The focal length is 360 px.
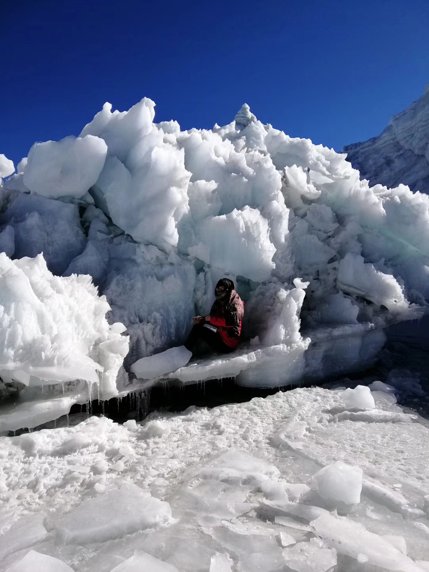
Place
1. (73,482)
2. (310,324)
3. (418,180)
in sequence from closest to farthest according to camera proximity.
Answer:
(73,482)
(310,324)
(418,180)

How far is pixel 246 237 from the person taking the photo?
463 centimetres

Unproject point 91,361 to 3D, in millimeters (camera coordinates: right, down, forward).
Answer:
(-1113, 684, 3229)

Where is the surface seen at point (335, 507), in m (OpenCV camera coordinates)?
(0.72, 1.32, 2.11)

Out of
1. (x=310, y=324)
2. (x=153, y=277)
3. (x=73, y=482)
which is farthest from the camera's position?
(x=310, y=324)

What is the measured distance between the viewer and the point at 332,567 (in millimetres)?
1677

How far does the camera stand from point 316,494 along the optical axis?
7.20 feet

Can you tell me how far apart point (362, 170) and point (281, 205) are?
18.6m

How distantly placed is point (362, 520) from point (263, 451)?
3.09ft

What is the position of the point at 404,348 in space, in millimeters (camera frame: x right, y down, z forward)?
(3241, 1060, 6059)

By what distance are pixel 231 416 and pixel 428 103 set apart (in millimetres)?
20798

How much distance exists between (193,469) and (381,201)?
17.4ft

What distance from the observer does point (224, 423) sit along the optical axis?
3.37 meters

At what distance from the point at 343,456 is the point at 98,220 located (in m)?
3.93

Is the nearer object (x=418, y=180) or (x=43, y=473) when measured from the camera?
(x=43, y=473)

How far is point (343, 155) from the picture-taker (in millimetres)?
6867

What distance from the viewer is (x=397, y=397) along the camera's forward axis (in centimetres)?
414

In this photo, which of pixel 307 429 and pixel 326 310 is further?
pixel 326 310

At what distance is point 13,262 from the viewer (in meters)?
3.35

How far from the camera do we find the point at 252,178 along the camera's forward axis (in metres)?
5.25

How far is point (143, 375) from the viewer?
3822 millimetres

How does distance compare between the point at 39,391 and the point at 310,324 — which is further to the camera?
the point at 310,324

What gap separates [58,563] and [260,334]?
3.45m
